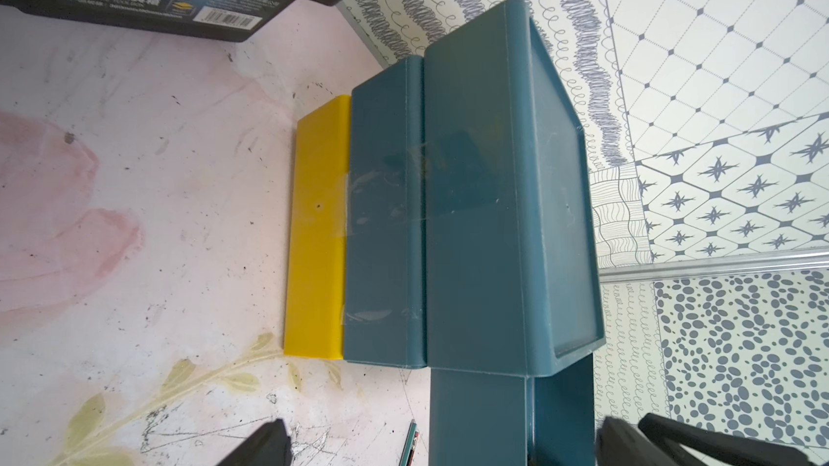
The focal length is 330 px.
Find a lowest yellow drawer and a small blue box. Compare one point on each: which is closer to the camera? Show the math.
Lowest yellow drawer: pixel (321, 156), depth ~ 27.6 cm
Small blue box: pixel (383, 317), depth ~ 21.6 cm
Depths: 21.6 < 27.6
Answer: small blue box
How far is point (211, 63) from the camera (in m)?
0.261
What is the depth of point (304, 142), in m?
0.295
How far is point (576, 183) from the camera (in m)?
0.299
